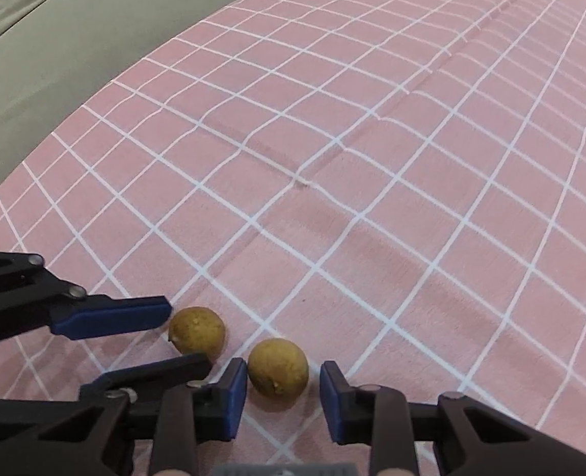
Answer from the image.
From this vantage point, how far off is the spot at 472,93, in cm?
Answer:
24.9cm
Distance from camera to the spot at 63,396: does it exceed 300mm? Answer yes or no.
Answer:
No
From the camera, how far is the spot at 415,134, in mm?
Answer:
230mm
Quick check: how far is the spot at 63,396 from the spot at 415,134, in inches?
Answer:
10.2in
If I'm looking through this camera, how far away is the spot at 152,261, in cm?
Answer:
20.3cm
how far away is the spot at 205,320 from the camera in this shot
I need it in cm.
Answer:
16.3cm
